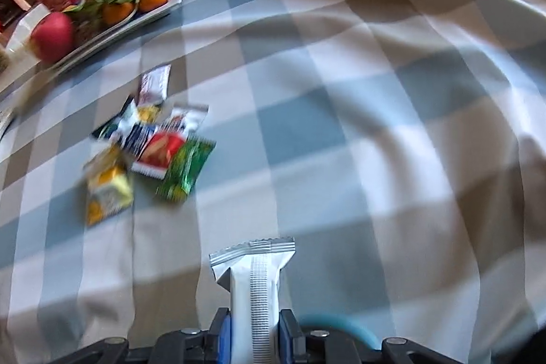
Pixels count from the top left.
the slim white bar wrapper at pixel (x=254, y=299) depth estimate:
5 inches
